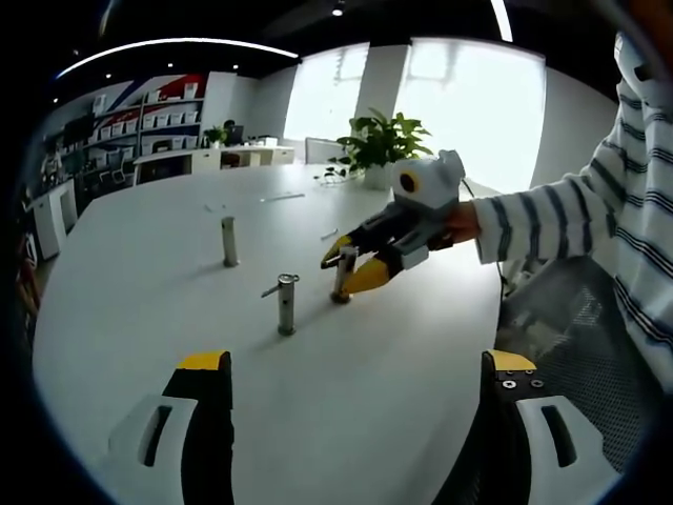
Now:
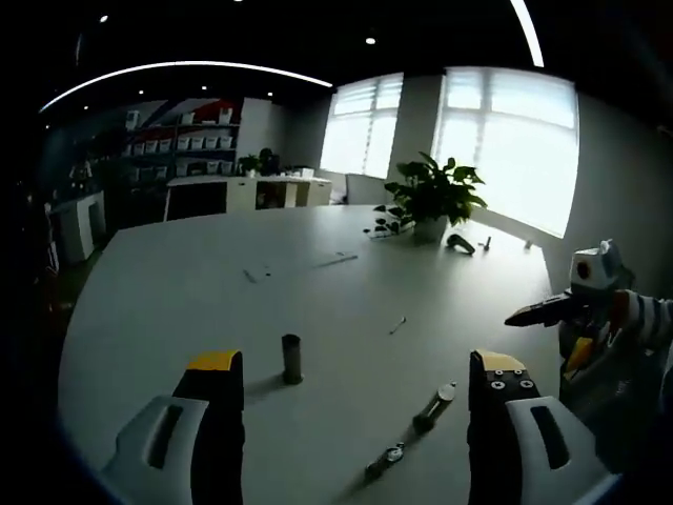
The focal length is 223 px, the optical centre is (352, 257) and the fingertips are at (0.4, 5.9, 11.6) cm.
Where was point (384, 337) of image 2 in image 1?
[316, 240]
